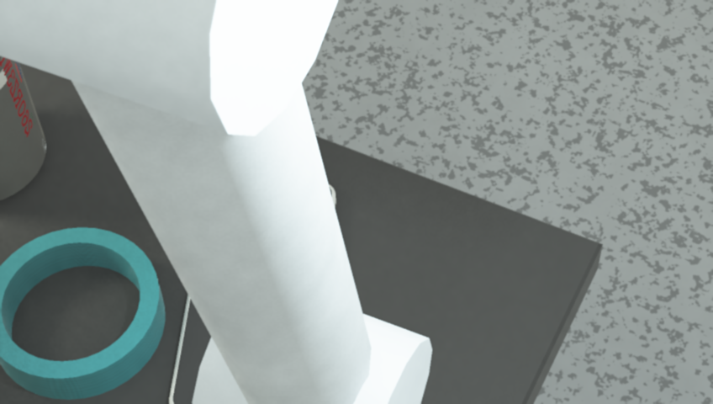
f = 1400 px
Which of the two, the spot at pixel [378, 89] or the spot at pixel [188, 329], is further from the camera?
the spot at pixel [378, 89]

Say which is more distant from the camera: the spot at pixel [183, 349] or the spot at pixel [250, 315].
the spot at pixel [183, 349]

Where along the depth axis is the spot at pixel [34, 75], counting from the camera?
around 89.3 centimetres

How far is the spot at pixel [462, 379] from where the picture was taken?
around 75.6 centimetres

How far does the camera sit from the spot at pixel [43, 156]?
around 84.3 centimetres

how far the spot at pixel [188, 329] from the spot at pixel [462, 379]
around 15.3 centimetres

